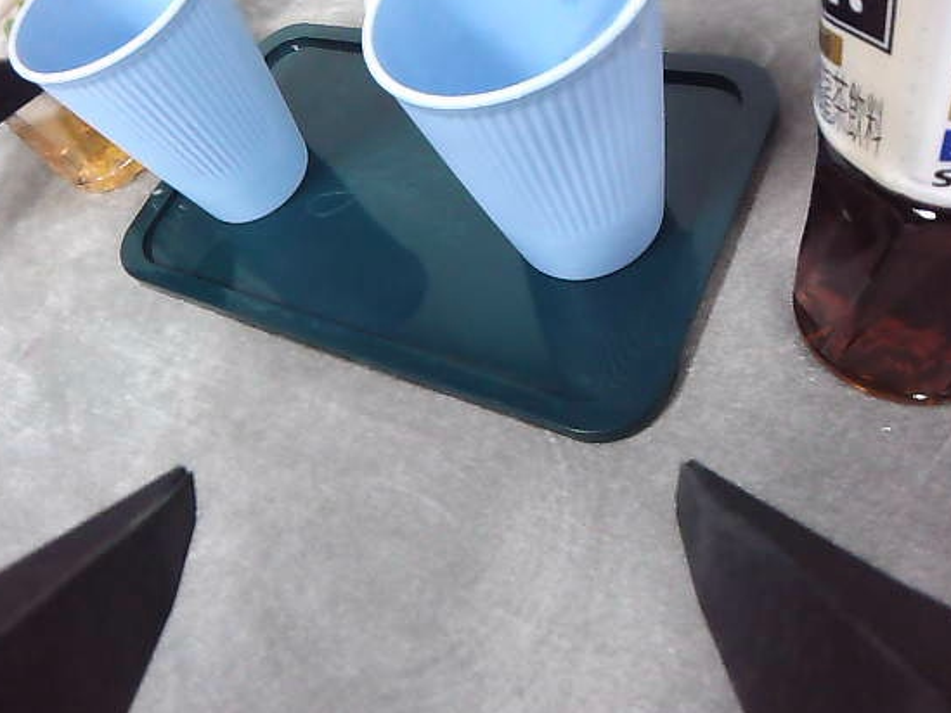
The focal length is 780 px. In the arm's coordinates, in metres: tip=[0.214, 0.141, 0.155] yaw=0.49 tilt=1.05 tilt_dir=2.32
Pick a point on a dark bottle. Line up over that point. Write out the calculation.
Dark bottle: at (894, 151)
Spot straight below the gripper: (623, 657)
Gap right in the image ≈ 0.083 m
Gap up in the image ≈ 0.059 m
Image right, in the arm's axes = (cos(yaw), sin(yaw)) = (cos(0.49), sin(0.49)) = (0.882, 0.471)
Image up, in the arm's axes = (-sin(yaw), cos(yaw)) = (-0.471, 0.882)
Move = gap right × image right + gap up × image up = 0.083 × (0.882, 0.471) + 0.059 × (-0.471, 0.882) = (0.045, 0.091) m
Target = tip + move = (0.214, 0.141) + (0.045, 0.091) = (0.259, 0.232) m
Distance to move = √(0.045² + 0.091²) = 0.102 m
Lined up before the move (within 0.02 m)? 0.102 ≥ 0.02, so no
